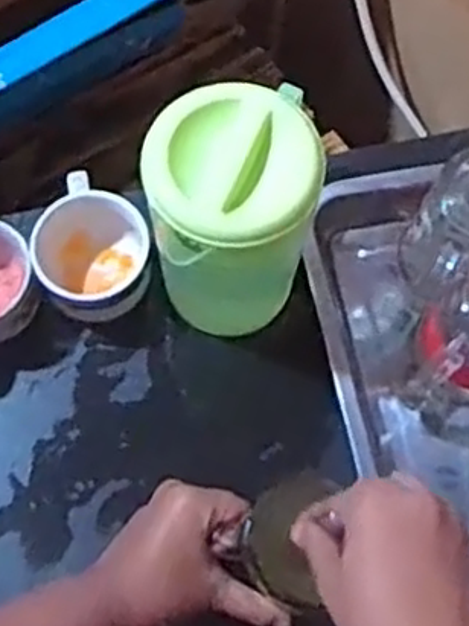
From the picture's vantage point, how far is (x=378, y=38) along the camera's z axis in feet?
3.140

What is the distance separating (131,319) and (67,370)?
0.064 m

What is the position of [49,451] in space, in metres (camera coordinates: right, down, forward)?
(-0.138, 0.102, 0.728)

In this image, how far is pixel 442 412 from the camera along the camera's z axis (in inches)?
28.96

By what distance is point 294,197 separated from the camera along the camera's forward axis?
1.858ft

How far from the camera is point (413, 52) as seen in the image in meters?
0.955

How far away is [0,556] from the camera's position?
70.3 cm

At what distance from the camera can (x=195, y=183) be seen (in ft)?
1.862

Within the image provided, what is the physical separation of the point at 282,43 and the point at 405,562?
75.4 centimetres

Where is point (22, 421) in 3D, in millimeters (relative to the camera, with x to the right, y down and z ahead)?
(-161, 80, 732)

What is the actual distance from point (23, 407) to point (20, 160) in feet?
1.060

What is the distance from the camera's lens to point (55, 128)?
955mm

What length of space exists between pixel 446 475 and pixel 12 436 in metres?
0.321

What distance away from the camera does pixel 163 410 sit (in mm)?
859

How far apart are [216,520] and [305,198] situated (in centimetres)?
20.2

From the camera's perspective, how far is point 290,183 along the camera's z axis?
0.568 m

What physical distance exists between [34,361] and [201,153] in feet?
0.826

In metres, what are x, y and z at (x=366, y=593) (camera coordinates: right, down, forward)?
(0.063, 0.134, 0.493)
